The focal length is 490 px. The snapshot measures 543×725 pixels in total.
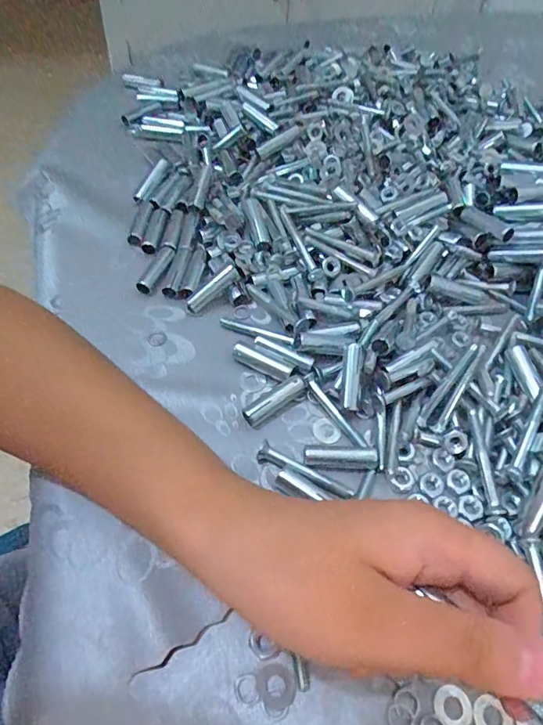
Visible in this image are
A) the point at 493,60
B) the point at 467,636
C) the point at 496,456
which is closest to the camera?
the point at 467,636

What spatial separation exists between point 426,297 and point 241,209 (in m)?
0.146

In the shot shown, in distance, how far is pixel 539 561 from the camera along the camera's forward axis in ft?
0.781

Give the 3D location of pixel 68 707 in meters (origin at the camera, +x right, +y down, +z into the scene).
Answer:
(-0.086, 0.146, 0.207)

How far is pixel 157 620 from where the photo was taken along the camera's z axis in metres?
0.223

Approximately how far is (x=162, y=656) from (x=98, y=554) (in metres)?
0.055

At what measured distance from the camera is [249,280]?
338 mm

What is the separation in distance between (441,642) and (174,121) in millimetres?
446

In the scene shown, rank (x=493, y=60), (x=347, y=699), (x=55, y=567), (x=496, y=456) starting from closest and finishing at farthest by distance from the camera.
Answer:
(x=347, y=699), (x=55, y=567), (x=496, y=456), (x=493, y=60)

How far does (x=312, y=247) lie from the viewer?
343 mm

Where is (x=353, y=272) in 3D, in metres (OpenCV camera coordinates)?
(0.057, -0.062, 0.341)

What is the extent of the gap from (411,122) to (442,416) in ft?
0.860

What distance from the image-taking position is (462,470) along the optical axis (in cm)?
26.9

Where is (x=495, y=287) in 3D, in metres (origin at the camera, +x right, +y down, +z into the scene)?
(0.156, -0.052, 0.342)

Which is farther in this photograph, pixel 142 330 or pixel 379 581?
pixel 142 330

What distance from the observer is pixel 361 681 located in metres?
0.213

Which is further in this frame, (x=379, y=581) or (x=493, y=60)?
(x=493, y=60)

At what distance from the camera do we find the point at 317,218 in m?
0.349

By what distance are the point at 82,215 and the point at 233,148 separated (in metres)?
0.132

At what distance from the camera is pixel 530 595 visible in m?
0.165

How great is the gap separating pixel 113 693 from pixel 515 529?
0.203m

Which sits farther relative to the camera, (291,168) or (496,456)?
(291,168)

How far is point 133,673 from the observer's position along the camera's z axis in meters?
0.210
